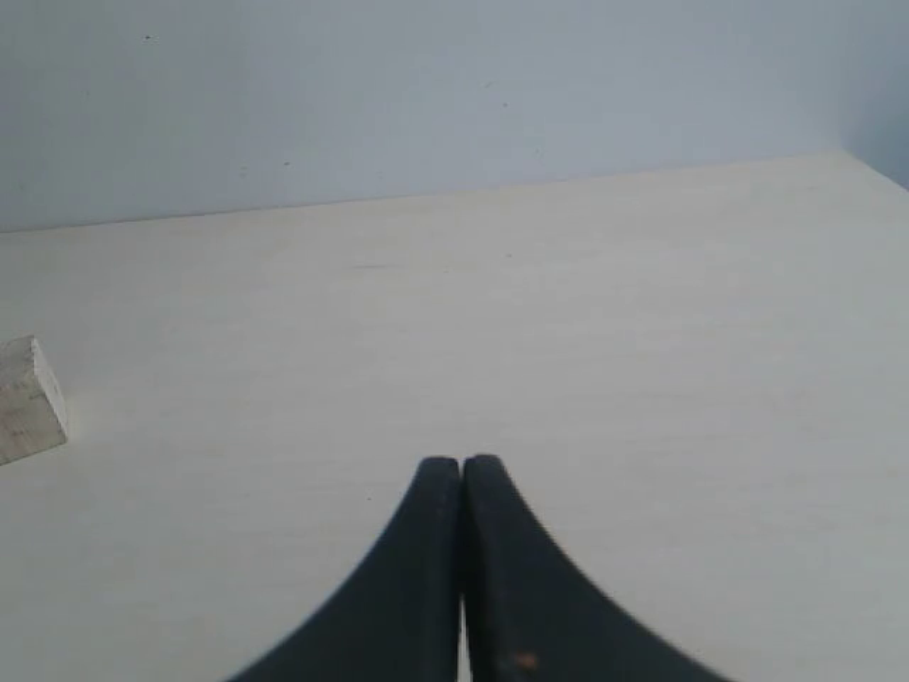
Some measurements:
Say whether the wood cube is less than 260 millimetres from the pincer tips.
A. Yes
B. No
B. No
